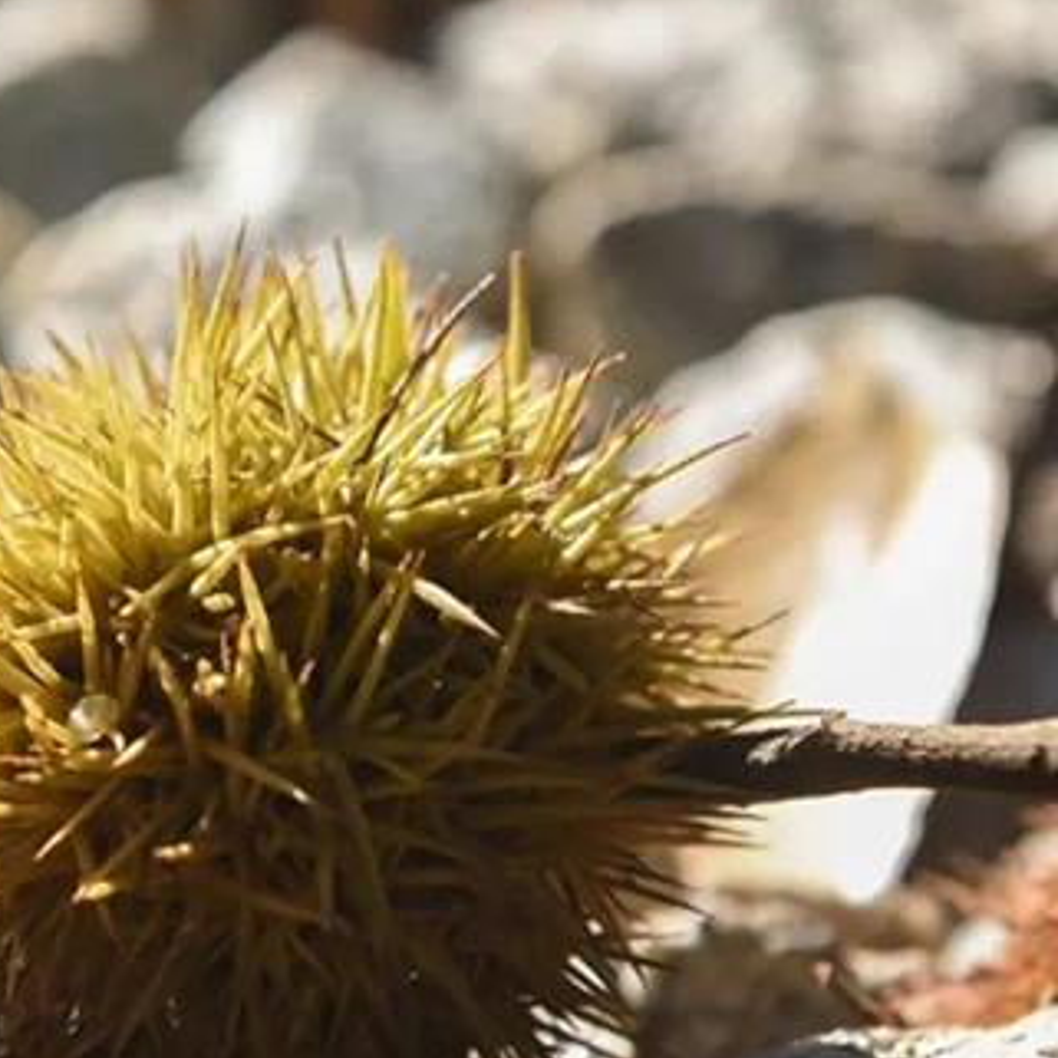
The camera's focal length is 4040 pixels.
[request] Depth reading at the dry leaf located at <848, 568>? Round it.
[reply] approx. 32 cm
